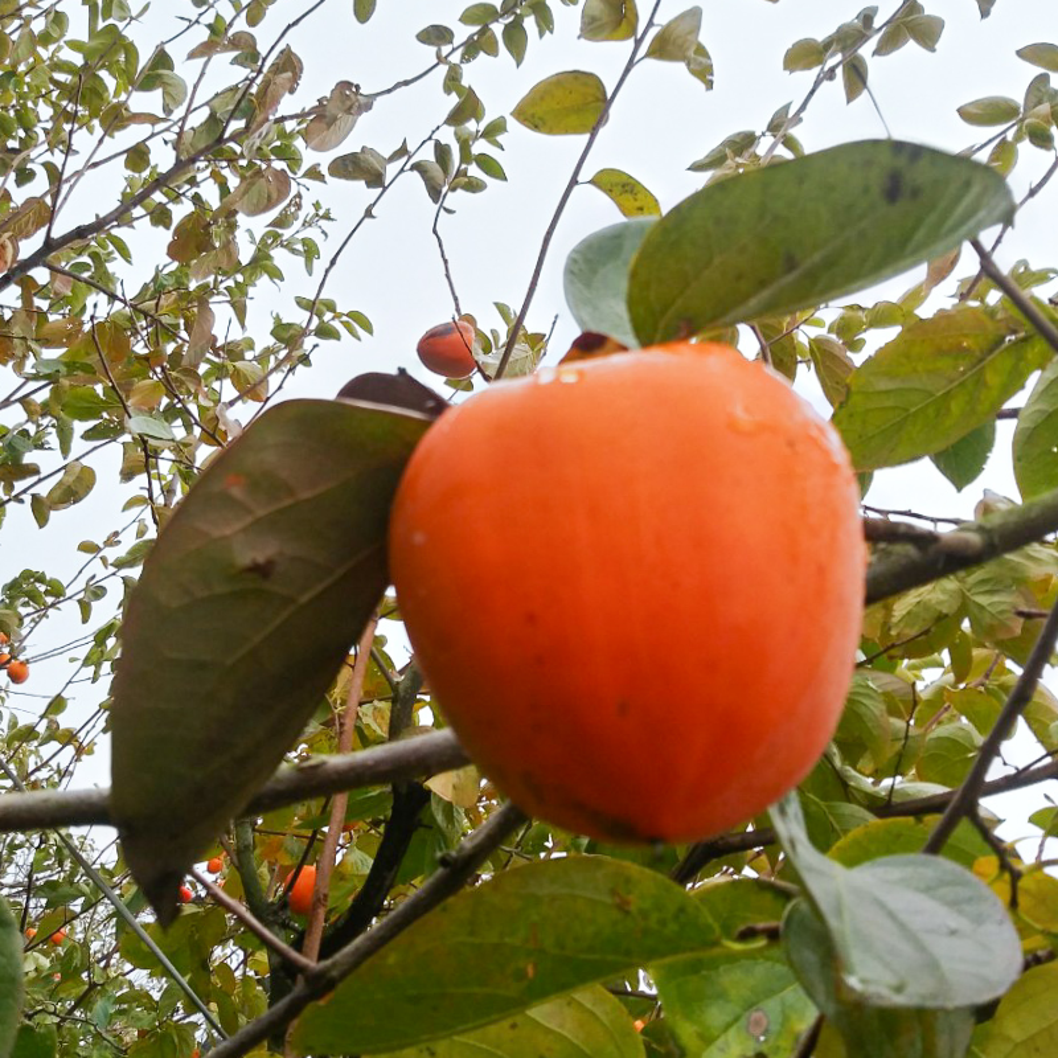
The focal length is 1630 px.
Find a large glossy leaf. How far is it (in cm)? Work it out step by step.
Location: (246, 623)
Edge pixels: (135, 873), (349, 405)
Apparent span = √((349 - 135)² + (873 - 405)²) = 515 px
Physical span ≈ 8.5 cm
Depth = focal length · physical span / apparent span = 1630 · 8.5 / 515 = 26.9 cm
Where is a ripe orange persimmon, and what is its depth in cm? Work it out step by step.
Location: (635, 589)
Edge pixels: (579, 363), (694, 839)
Apparent span = √((694 - 579)² + (839 - 363)²) = 490 px
Physical span ≈ 7.0 cm
Depth = focal length · physical span / apparent span = 1630 · 7.0 / 490 = 23.3 cm
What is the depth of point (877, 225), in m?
0.264
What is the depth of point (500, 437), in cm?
23.9
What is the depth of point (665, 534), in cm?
22.7
